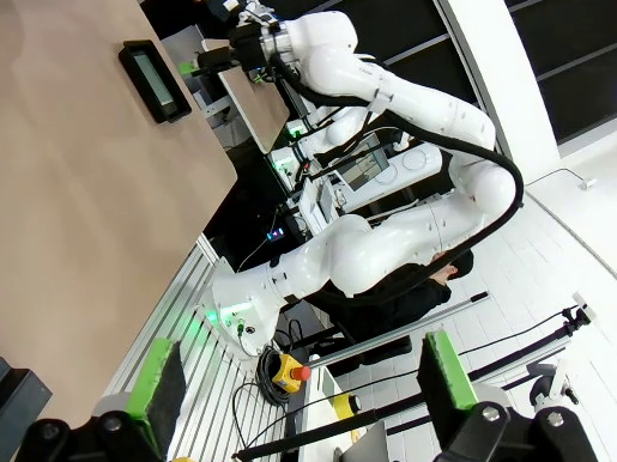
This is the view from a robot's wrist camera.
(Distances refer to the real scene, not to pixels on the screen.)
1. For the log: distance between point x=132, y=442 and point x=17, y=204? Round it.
About 16 inches
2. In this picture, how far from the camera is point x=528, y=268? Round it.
About 134 inches
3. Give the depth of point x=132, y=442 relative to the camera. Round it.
About 4 inches
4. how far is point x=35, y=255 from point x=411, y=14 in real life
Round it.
About 183 inches
